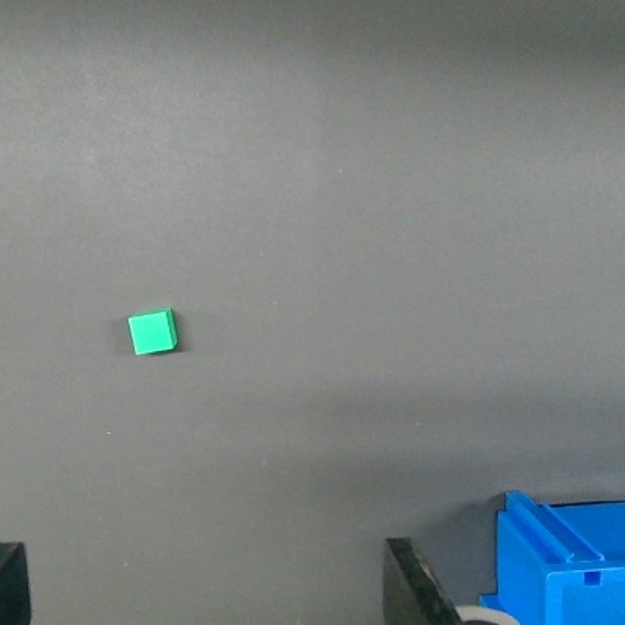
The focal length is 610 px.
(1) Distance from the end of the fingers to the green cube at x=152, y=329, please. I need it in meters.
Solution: 0.41 meters
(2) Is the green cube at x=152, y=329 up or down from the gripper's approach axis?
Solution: up
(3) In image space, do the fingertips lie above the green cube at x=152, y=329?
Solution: no
